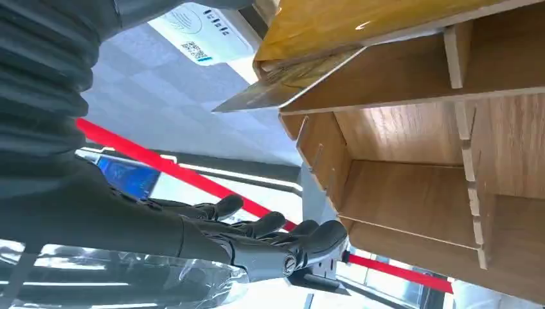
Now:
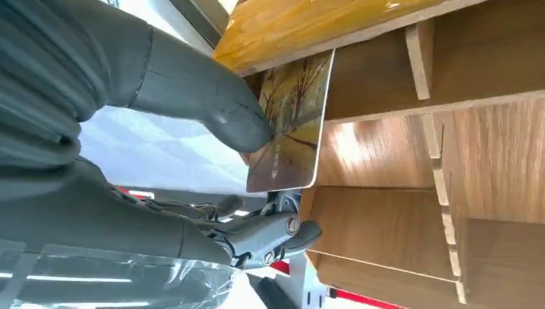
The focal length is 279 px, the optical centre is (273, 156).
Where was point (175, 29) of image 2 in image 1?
out of view
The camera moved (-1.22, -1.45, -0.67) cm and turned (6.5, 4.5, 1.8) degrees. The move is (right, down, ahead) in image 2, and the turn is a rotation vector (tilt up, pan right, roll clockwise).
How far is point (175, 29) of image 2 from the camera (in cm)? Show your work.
Same point in image 1: out of view, so can't triangulate
Depth by eye ≈ 17.2 cm
